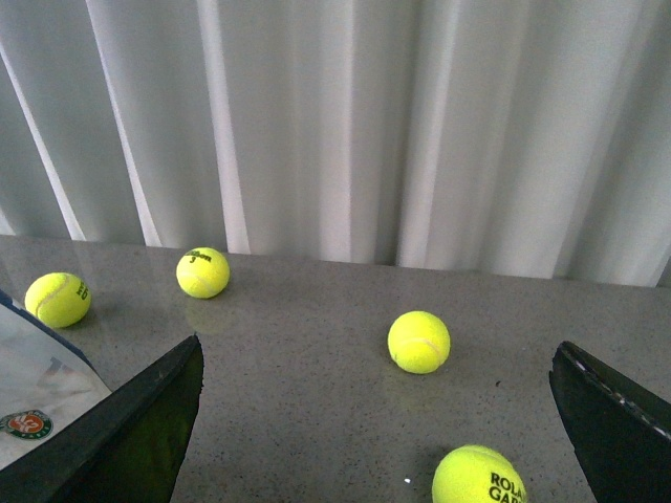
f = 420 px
Q: The tennis ball located at (417, 340) right of the gripper? Return a boolean.
A: true
Q: Does the TCP fall short of the tennis ball located at (417, 340) after 50 centimeters along its heading? Return a boolean.
A: false
